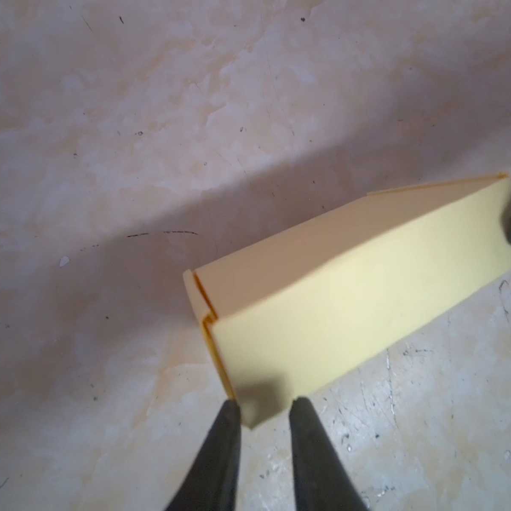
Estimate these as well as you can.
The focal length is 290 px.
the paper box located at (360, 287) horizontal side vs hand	Right
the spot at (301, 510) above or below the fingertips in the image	Below
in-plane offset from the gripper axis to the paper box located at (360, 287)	Right: 0.04 m / up: 0.03 m
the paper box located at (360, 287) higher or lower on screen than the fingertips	Higher
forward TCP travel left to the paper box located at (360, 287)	0.03 m
